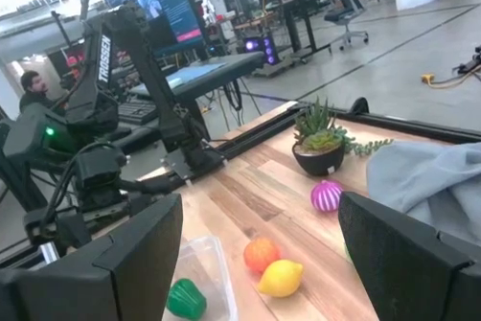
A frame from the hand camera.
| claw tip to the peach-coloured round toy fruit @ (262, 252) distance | 35.7 cm |
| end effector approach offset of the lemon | 21.2 cm |
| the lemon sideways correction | right: 5.1 cm |
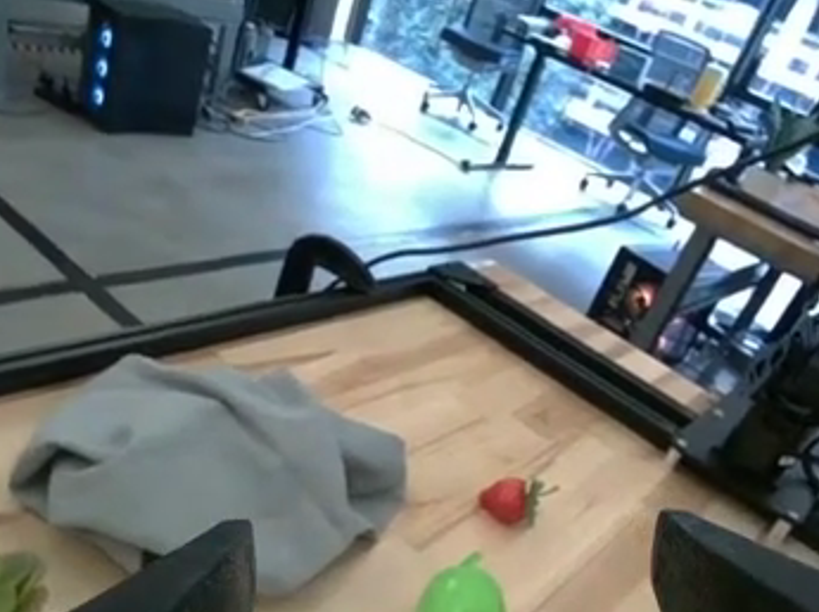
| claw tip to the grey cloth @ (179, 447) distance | 33.4 cm |
